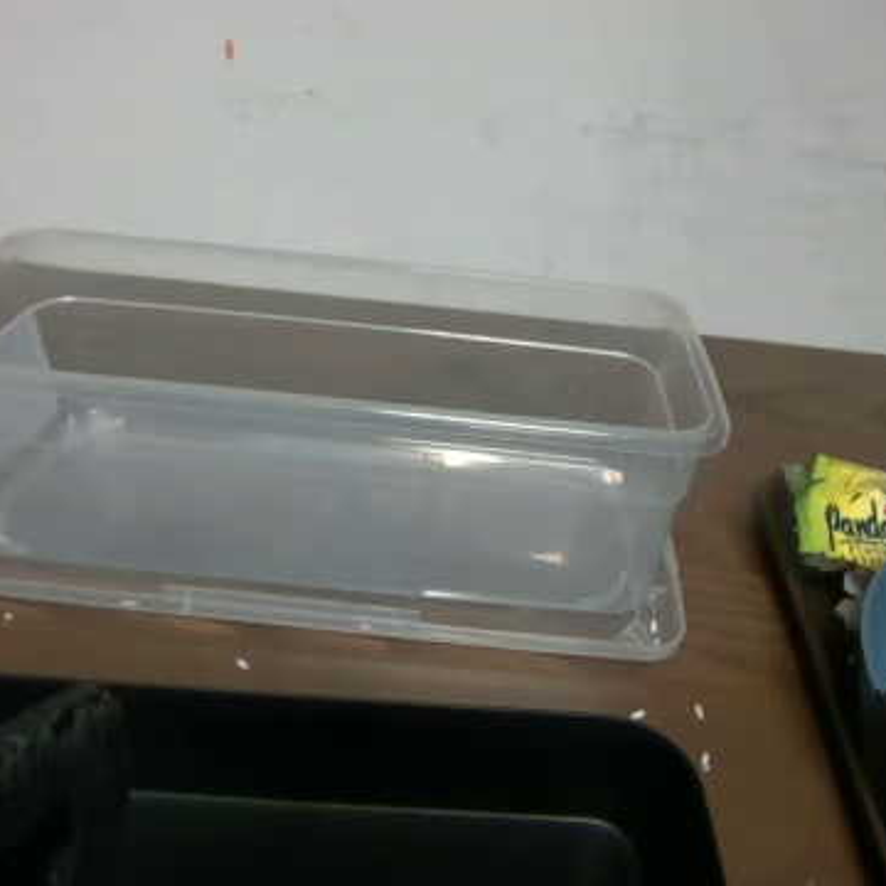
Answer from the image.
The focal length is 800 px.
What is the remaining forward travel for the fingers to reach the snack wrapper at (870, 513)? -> 231mm
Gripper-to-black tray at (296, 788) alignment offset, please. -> left: 63mm / down: 139mm
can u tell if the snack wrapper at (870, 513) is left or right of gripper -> right
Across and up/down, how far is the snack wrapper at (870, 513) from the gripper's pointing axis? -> right: 165mm / down: 108mm
